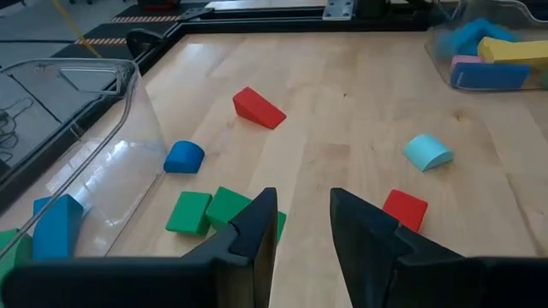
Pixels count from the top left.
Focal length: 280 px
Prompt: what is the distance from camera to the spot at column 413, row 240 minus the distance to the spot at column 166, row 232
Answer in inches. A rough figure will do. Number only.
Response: -7

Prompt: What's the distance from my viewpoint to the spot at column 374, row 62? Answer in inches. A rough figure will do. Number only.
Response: 16

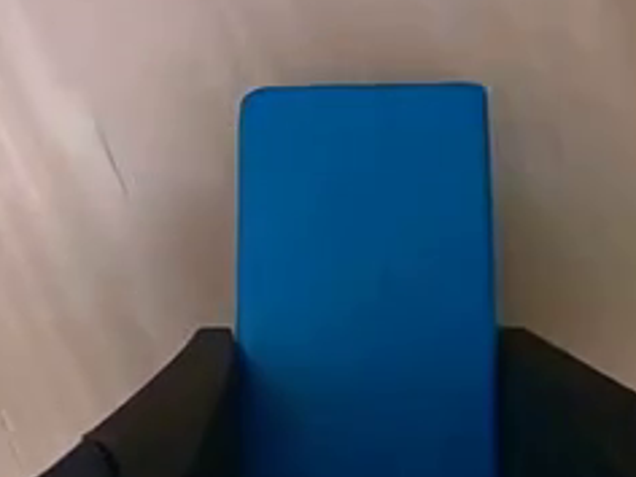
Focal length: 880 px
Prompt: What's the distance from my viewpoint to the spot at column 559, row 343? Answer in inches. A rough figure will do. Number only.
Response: 5

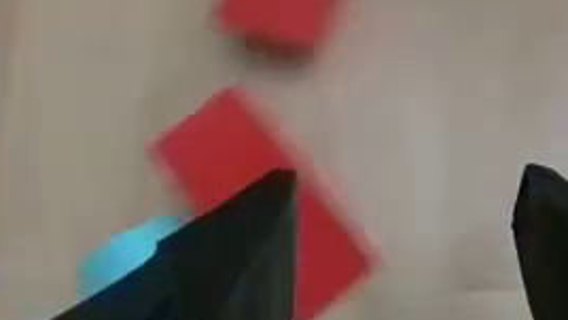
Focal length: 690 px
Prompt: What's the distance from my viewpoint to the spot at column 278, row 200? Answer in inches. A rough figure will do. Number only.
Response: 4

